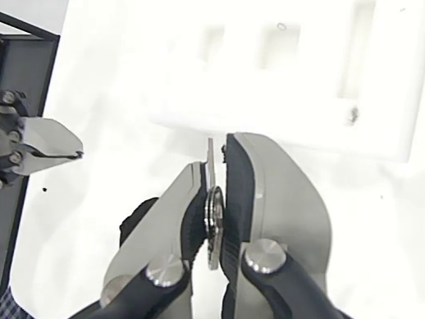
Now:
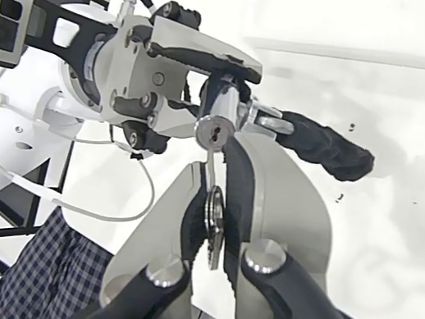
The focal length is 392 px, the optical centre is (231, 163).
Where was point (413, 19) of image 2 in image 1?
[298, 103]
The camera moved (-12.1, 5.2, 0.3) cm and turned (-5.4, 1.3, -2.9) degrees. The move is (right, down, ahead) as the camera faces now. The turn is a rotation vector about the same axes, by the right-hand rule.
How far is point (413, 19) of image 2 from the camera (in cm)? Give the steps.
In image 1: (298, 103)
Lens distortion: too large to triangulate
Estimated depth ≈ 38.7 cm
